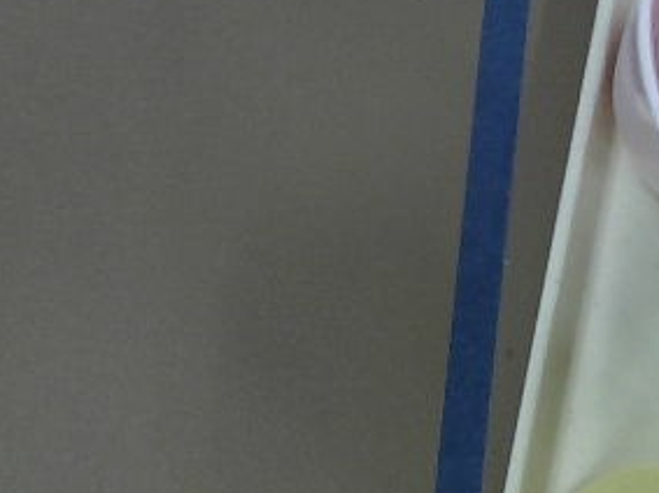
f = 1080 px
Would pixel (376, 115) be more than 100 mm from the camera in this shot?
yes
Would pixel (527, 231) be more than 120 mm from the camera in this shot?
yes
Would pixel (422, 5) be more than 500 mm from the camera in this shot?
no
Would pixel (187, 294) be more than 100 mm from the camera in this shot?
yes
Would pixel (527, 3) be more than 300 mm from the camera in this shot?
no
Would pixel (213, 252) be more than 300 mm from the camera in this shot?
no
